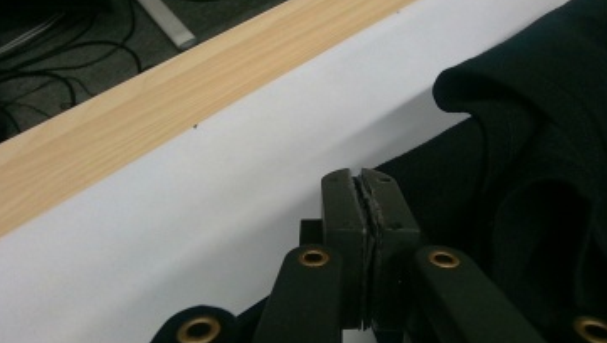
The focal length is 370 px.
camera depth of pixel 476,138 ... 15.5 centimetres.
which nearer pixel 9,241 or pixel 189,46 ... Pixel 9,241.
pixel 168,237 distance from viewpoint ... 22.7 centimetres.
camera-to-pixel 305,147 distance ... 25.3 centimetres.
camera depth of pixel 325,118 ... 26.3 centimetres.
